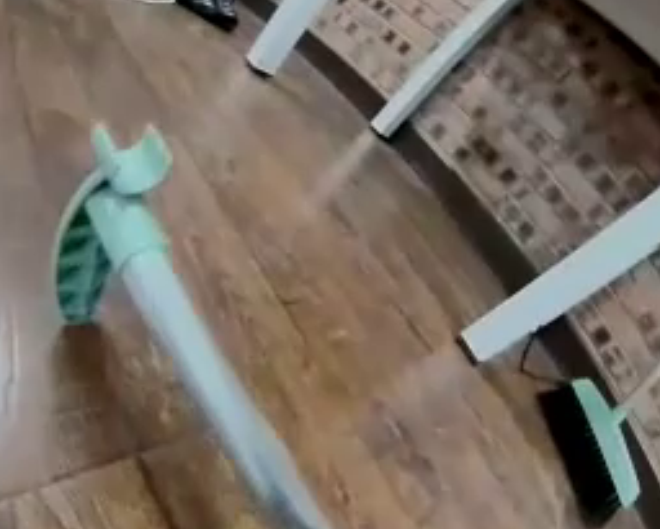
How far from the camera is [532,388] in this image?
2.091 ft

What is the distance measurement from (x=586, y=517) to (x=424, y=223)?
62.4cm

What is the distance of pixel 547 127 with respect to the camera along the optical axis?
1.01 metres

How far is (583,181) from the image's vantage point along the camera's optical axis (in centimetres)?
94.5

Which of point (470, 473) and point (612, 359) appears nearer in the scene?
point (470, 473)

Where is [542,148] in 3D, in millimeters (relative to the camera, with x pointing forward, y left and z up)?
(1011, -553, 328)

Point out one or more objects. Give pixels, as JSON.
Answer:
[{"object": "handle", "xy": [277, 489]}]

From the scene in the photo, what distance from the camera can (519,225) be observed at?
1.03 m

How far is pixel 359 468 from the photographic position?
27.9cm

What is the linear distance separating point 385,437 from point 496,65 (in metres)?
1.15

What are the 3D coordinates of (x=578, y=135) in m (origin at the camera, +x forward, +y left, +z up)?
(0.958, -0.629, 0.361)

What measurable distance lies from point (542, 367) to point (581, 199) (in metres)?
0.46

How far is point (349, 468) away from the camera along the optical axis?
27.3 centimetres

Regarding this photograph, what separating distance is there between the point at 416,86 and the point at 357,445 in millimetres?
1179

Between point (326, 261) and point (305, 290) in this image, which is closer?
point (305, 290)

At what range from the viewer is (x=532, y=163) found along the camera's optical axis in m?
1.02

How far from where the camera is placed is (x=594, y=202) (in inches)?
36.52

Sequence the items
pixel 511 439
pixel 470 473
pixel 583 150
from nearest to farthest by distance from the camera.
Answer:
pixel 470 473, pixel 511 439, pixel 583 150
